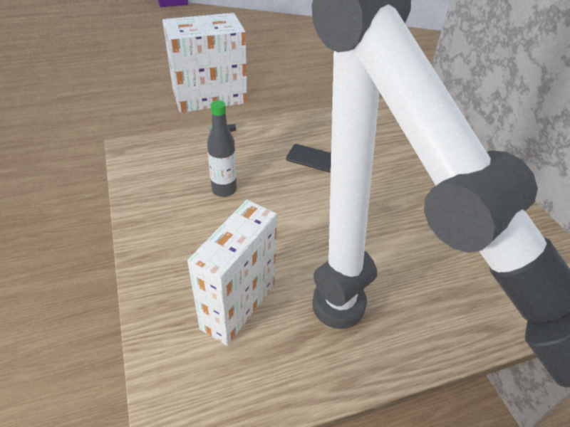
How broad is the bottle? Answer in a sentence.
The real-world width of the bottle is close to 58 millimeters.
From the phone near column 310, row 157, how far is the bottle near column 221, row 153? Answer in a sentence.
The distance from the phone near column 310, row 157 to the bottle near column 221, row 153 is 281 millimeters.
